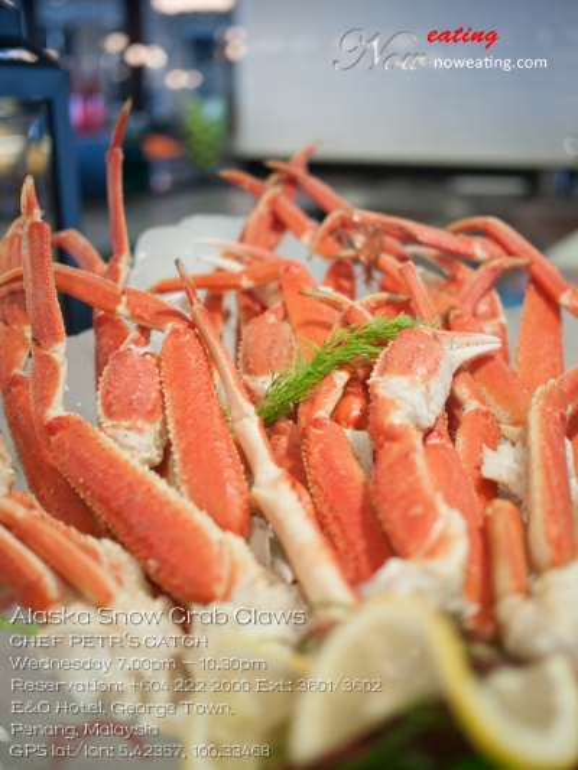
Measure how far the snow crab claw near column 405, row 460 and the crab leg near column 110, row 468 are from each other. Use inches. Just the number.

5.1

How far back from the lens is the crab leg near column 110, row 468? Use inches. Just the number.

18.5

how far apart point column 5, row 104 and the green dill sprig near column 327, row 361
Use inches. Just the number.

9.9

